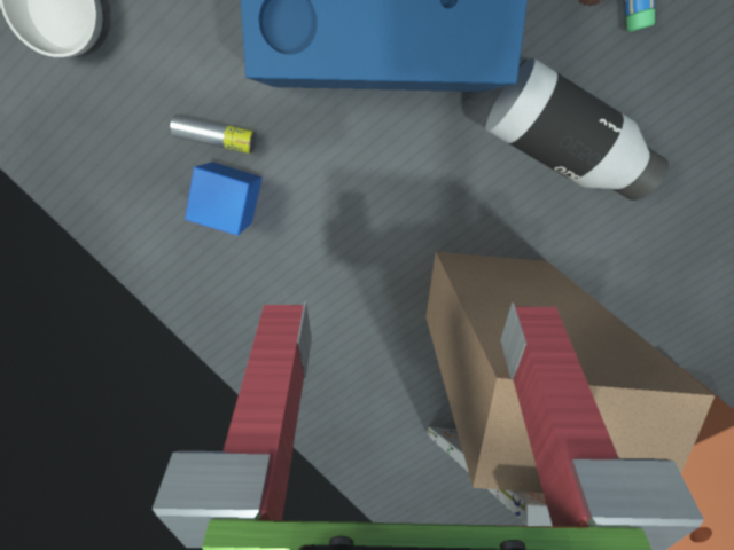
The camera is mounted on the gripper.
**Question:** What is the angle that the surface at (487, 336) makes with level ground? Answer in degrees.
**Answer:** 90

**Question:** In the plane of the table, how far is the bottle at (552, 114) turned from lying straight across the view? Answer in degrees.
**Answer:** 28

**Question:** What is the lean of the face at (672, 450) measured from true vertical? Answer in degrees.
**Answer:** 90

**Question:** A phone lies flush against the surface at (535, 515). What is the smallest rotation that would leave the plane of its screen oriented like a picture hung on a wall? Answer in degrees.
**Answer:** 58

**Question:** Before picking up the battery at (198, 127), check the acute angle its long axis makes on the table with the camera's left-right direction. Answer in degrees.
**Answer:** 12

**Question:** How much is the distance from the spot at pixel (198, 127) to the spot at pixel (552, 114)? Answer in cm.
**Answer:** 20.9

